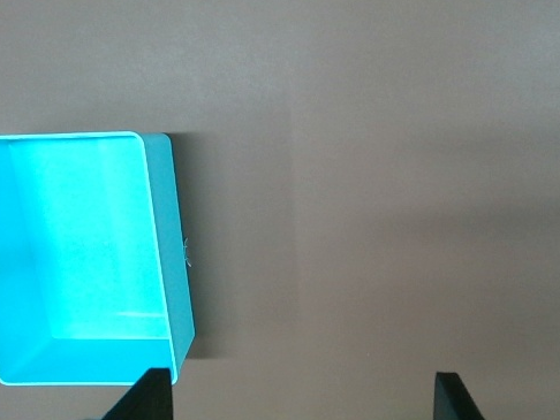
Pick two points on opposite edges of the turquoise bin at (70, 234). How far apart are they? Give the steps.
Real span ≈ 33.1 cm
Opposite edges: (72, 134), (80, 385)
Apparent span = √((80 − 72)² + (385 − 134)²) = 251 px
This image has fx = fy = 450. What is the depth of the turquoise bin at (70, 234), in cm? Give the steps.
Depth = focal length × real span / apparent span = 450 × 33.1 / 251 = 59.3 cm
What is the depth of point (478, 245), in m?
0.610
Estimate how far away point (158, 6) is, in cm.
53.9
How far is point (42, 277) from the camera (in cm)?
65.0
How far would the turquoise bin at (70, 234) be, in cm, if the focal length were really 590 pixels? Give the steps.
Depth = focal length × real span / apparent span = 590 × 33.1 / 251 = 77.8 cm
